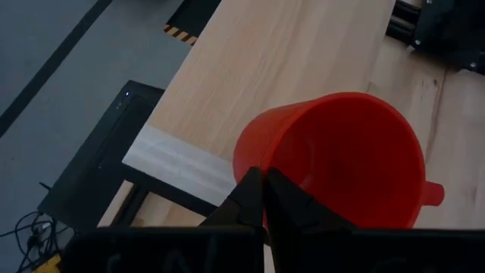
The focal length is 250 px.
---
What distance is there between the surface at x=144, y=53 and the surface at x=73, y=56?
Estimated: 0.37 m.
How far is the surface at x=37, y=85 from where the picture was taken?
Looks like 1.25 m.
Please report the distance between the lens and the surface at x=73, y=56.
I'd estimate 1.32 m.
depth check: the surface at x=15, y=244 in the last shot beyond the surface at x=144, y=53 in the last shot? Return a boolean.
False
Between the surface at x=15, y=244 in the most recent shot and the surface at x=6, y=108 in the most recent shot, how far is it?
approx 0.65 m
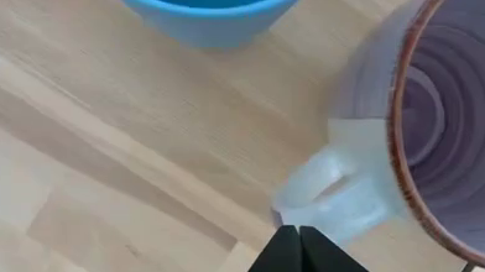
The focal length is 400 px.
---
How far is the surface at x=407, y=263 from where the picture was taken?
It's roughly 0.35 m from the lens.
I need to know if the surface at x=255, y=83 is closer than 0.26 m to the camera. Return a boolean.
False
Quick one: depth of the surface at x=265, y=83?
0.35 m, roughly.
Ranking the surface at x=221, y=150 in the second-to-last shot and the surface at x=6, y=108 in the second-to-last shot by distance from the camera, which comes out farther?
The surface at x=6, y=108 in the second-to-last shot is more distant.
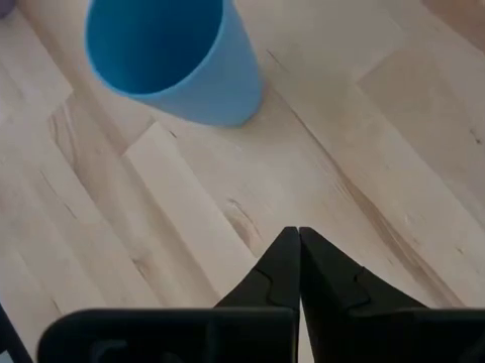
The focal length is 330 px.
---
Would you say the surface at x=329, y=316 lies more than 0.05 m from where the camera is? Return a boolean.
True
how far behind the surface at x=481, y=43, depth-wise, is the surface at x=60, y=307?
Something like 0.11 m.
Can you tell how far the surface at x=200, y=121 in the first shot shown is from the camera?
0.24 m or so.
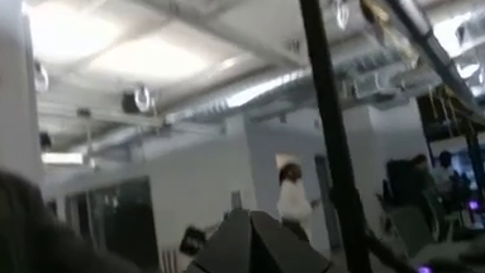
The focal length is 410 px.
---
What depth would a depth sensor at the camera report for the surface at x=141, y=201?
Its depth is about 5.48 m.
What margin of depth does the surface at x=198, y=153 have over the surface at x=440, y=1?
Looks like 1.49 m.
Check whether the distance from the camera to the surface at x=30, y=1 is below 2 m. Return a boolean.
False
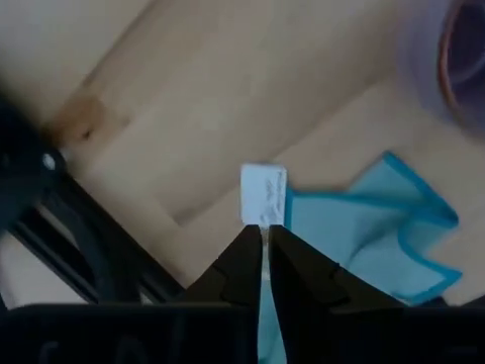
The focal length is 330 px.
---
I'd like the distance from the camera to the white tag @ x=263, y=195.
0.26 m, roughly.
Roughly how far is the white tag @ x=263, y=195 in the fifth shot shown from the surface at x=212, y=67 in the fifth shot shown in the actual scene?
About 0.10 m.
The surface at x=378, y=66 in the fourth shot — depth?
Depth: 5.17 m.
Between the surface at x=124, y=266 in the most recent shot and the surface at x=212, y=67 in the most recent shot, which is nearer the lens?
Pretty sure it's the surface at x=212, y=67 in the most recent shot.
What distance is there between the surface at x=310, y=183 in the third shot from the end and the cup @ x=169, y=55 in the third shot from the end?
My estimate is 0.13 m.
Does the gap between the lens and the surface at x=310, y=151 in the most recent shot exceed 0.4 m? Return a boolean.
False
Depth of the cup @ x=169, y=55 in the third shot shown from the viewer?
I'd estimate 0.23 m.
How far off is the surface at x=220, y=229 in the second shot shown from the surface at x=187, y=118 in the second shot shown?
approx 0.10 m
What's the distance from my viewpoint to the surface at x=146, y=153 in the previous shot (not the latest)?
It's roughly 5.64 m from the lens.
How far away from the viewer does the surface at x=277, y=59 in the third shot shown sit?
Close to 0.25 m.
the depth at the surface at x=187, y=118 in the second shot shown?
That's 0.34 m.
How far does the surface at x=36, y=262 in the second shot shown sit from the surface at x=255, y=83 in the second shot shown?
I get 0.24 m.
